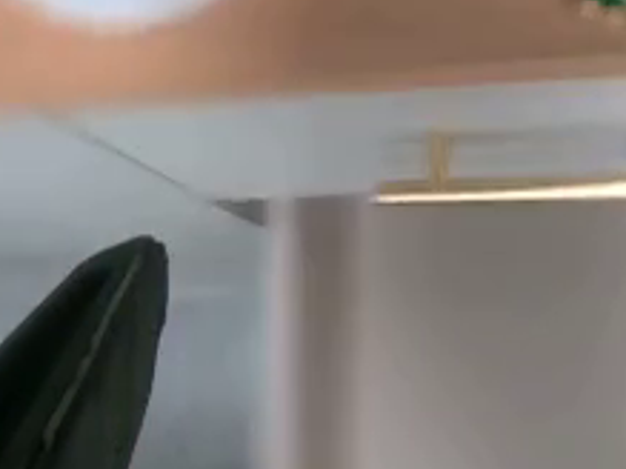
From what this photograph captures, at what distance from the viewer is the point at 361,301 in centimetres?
64.0

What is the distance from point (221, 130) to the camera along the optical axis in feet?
1.097

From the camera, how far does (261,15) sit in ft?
0.971

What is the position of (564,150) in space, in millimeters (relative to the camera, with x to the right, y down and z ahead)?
(94, -31, 339)

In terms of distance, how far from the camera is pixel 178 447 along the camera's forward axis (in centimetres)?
107.8

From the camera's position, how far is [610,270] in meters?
0.618

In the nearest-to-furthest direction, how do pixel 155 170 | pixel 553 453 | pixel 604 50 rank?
pixel 604 50, pixel 155 170, pixel 553 453

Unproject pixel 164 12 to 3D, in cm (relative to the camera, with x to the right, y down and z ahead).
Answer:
(-4.4, -6.9, 30.4)

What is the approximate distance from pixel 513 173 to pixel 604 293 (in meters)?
0.275

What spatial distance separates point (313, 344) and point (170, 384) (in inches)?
22.67

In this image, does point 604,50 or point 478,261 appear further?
point 478,261

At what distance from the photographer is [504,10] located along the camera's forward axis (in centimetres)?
27.1

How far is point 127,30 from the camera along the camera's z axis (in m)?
0.311

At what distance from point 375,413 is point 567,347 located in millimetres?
142

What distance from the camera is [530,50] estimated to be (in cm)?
26.7

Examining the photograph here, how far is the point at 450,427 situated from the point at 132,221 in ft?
0.860

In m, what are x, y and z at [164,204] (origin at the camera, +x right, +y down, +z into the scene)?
(-0.071, -0.014, 0.481)

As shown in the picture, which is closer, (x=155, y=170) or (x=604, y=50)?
(x=604, y=50)

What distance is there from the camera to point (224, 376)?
3.508 feet

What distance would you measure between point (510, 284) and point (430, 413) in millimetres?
106

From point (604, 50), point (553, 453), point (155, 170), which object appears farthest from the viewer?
point (553, 453)

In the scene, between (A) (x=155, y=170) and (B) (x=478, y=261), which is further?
(B) (x=478, y=261)

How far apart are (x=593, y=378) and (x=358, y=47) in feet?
1.331
